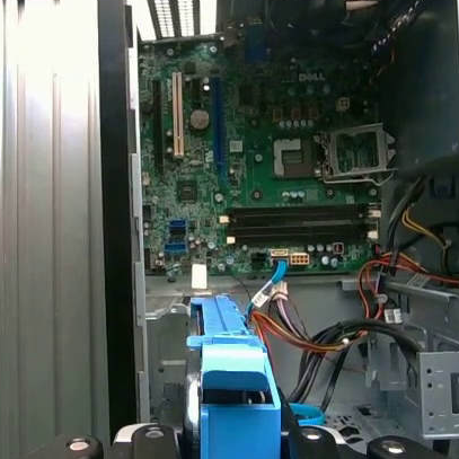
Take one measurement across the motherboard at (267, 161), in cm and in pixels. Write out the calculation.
Real size ≈ 22.9 cm
Opposite edges: (264, 47), (270, 269)
Size in pixels = √((270 - 264)² + (269 - 47)²) = 222 px
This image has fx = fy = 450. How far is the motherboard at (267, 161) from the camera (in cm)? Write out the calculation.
Distance = focal length · real size / size in pixels = 450 · 22.9 / 222 = 46.4 cm
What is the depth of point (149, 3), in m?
0.389
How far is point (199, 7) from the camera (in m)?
0.396
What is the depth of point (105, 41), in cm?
31.0
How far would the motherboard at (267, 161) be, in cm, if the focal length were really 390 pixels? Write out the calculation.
Distance = focal length · real size / size in pixels = 390 · 22.9 / 222 = 40.2 cm
